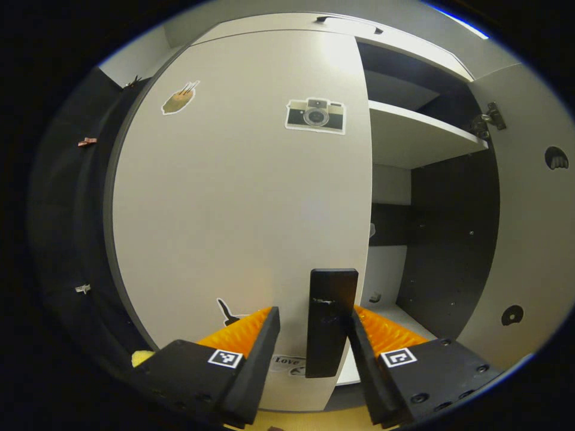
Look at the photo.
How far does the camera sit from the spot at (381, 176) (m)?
I'd say 0.434 meters.
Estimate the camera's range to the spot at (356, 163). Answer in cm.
Maybe 14.1 centimeters.
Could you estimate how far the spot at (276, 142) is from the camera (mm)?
Close to 142 millimeters.
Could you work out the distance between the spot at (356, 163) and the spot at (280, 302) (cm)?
They're about 14.5 centimeters apart.
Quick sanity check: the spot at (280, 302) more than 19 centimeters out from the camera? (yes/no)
no
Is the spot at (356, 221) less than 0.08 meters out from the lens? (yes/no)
no
